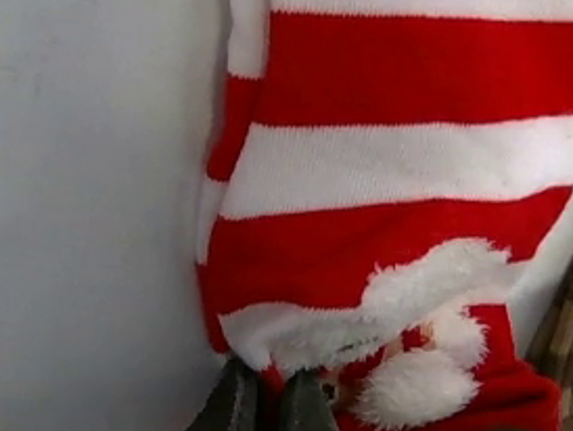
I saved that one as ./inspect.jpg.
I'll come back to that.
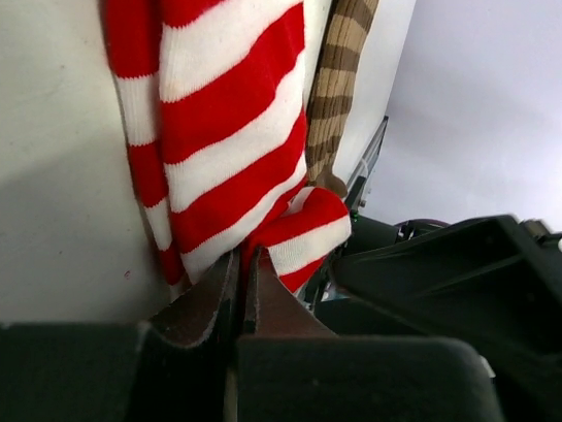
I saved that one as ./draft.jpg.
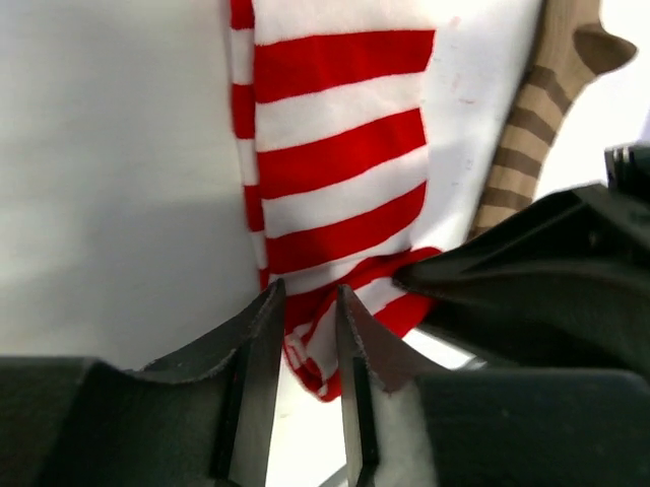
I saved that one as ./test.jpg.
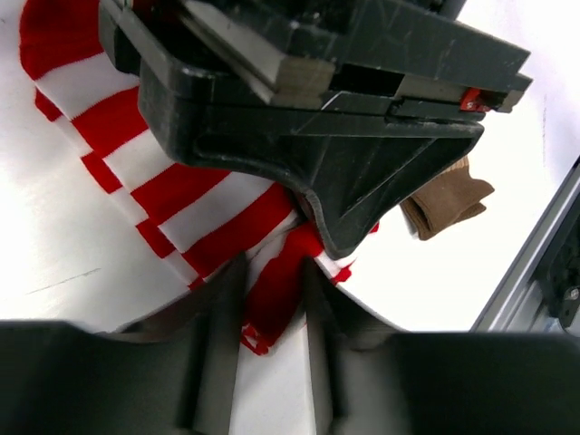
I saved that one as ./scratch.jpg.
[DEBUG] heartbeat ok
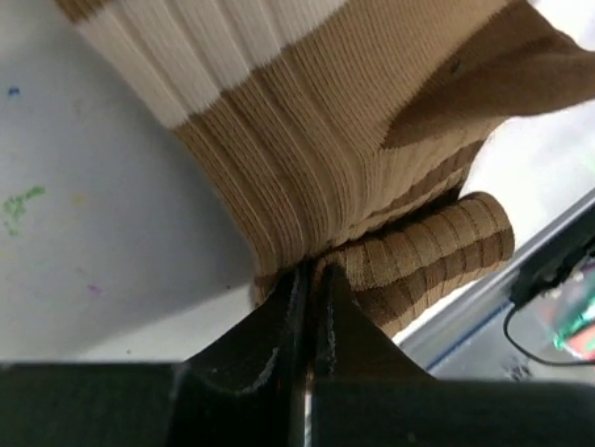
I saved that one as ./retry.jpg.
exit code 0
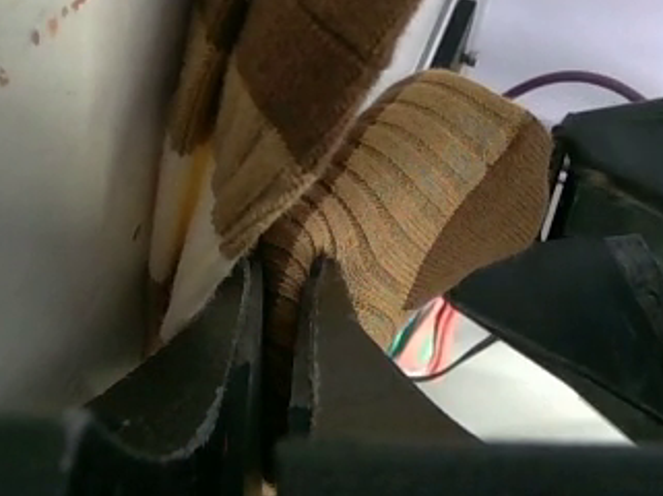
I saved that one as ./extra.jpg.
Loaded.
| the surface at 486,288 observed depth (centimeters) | 21.1 |
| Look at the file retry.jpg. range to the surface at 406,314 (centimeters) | 15.4 |
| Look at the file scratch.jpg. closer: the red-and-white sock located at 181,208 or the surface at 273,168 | surface at 273,168 |
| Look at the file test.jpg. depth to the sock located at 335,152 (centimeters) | 13.7 |
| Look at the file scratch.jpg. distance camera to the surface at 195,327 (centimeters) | 7.9 |
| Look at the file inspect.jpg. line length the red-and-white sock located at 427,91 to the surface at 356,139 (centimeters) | 1.3 |
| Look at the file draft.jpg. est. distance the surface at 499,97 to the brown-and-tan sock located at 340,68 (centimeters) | 50.3 |
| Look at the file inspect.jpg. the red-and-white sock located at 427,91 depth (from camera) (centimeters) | 12.7 |
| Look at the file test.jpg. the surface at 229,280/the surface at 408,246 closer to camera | surface at 229,280 |
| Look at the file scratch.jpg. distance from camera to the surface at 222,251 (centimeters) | 14.2 |
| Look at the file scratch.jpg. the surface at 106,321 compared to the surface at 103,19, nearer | surface at 103,19 |
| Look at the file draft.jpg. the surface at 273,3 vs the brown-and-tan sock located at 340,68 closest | surface at 273,3 |
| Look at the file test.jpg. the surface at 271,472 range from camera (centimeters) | 19.3 |
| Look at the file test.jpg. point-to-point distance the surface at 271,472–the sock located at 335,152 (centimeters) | 15.7 |
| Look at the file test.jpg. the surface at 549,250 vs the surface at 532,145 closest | surface at 549,250 |
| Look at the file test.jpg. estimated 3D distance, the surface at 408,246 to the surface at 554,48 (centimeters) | 15.3 |
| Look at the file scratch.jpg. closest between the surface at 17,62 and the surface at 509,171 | surface at 17,62 |
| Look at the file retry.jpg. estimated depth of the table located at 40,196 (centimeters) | 8.9 |
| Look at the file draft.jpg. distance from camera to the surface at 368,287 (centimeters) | 17.4 |
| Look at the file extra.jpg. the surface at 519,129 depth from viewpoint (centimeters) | 16.4 |
